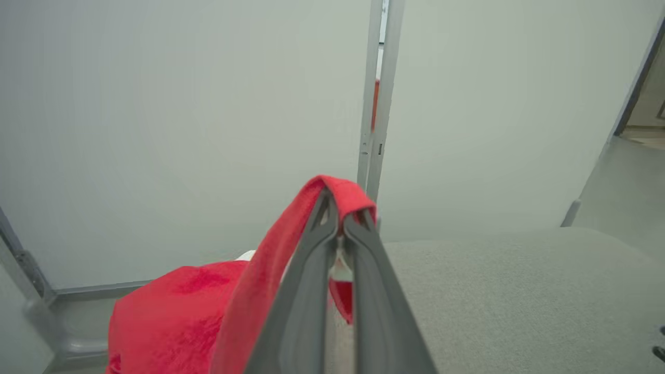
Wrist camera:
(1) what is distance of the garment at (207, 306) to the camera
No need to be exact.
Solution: 35 centimeters
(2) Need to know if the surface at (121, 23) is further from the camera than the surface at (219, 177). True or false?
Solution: false
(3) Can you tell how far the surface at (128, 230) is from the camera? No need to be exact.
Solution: 75 centimeters
